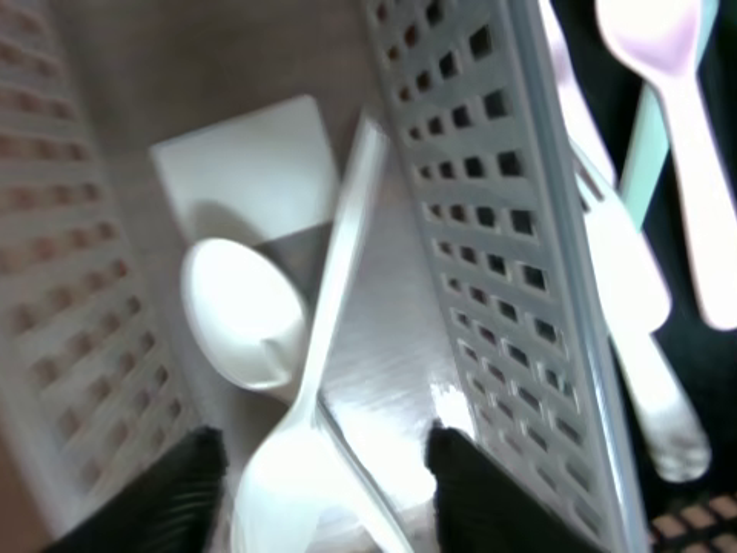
Input: Determine if the white spoon at (648, 29) is positioned left of the end effector. Answer yes or no.
Output: No.
Input: Is the gripper going to be short of the white spoon at (648, 29) even after moving 0.2 m in the direction it points? Answer yes or no.
Output: No.
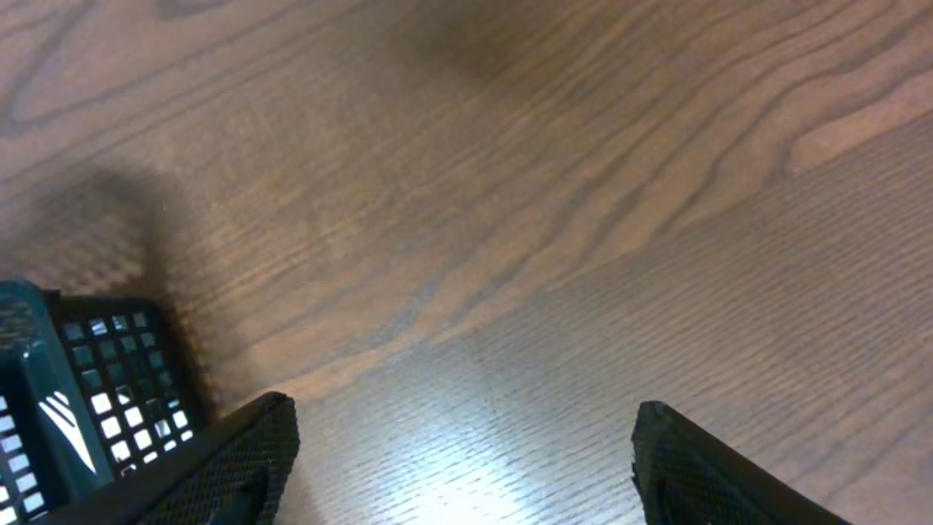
Input: Determine if the black basket at (102, 409) is positioned left of the end effector. Answer yes or no.
Output: Yes.
Input: Is the gripper going to be short of the black basket at (102, 409) even after moving 0.043 m in the direction it points? Answer yes or no.
Output: Yes.
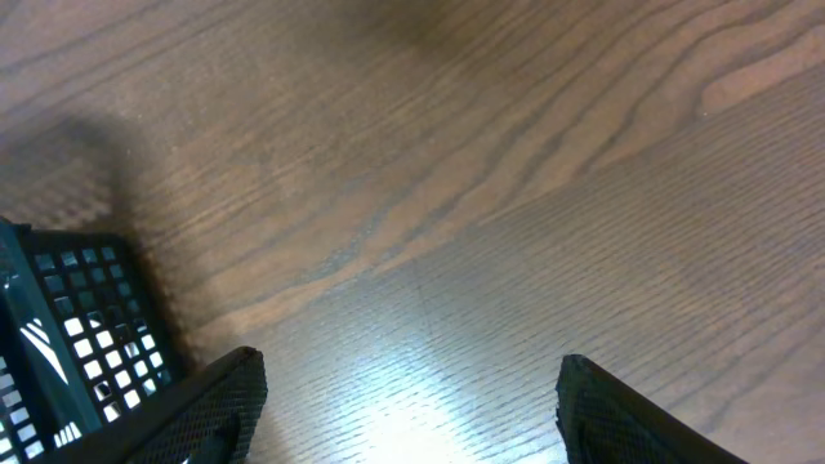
Input: Determine if the black basket at (90, 358) is positioned left of the end effector. Answer yes or no.
Output: Yes.
Input: Is the gripper going to be short of the black basket at (90, 358) even after moving 0.2 m in the direction it points? Answer yes or no.
Output: No.
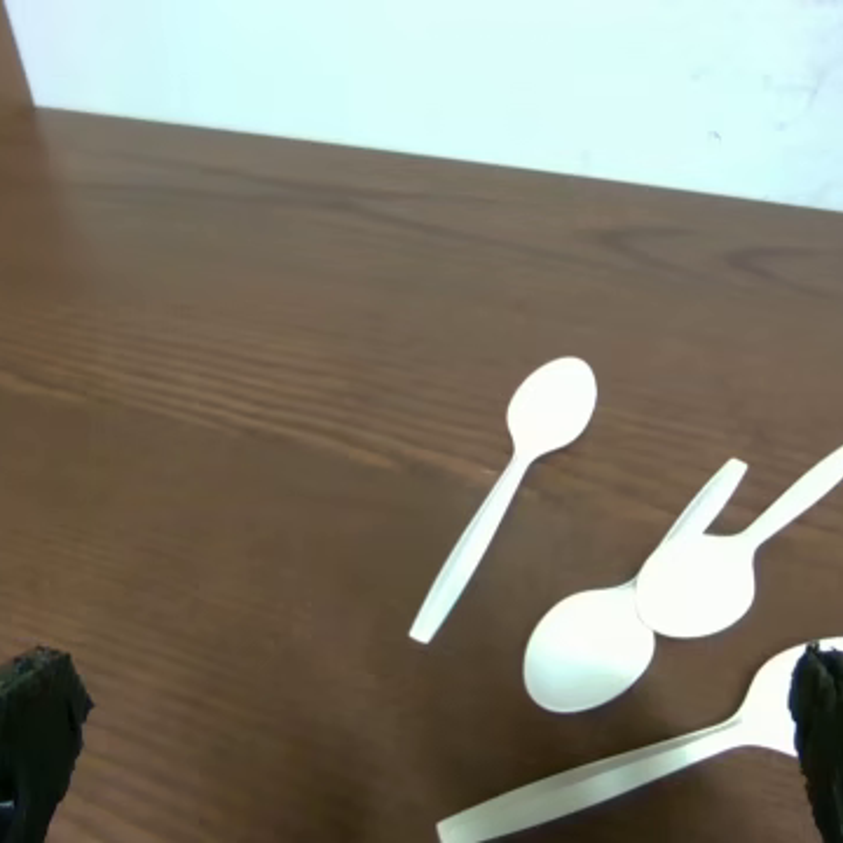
Input: Determine if the white spoon at (551, 408) is positioned left of the end effector. Answer yes or no.
Output: No.
Input: Is the gripper going to be short of the white spoon at (551, 408) even after moving 0.5 m in the direction it points? Answer yes or no.
Output: No.
